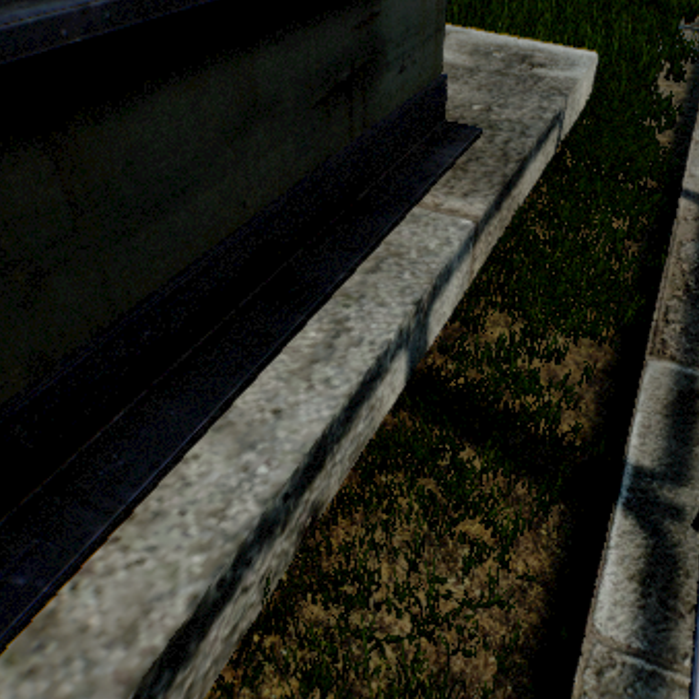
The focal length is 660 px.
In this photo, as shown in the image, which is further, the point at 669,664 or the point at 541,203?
the point at 541,203

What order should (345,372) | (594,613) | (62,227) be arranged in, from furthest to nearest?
(345,372) → (594,613) → (62,227)

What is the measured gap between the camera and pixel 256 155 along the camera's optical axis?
3.30m

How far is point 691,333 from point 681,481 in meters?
1.36

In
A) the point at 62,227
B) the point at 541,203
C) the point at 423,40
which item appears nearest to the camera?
the point at 62,227

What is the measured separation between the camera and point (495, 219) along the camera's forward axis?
4735 millimetres

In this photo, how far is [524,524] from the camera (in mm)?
3087

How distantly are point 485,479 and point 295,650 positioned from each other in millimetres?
1326

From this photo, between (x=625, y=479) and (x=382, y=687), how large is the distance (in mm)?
1539

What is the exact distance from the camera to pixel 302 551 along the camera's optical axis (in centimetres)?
304

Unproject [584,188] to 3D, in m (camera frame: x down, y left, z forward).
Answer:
(-1.48, -2.18, 5.84)

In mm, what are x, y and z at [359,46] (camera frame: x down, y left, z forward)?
(-1749, -93, 3915)

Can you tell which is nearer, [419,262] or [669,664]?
[669,664]

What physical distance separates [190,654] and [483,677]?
117 cm

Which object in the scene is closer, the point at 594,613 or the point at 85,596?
the point at 85,596

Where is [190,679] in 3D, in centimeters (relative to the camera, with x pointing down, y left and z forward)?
(113, 52, 234)

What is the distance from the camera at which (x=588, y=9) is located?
33.2ft

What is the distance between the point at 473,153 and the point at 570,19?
6.40m

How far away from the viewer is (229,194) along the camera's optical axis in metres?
3.20

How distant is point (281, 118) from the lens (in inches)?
134

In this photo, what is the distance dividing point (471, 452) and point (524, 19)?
884 centimetres

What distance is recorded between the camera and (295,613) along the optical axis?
9.53 ft

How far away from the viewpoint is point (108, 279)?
267 centimetres
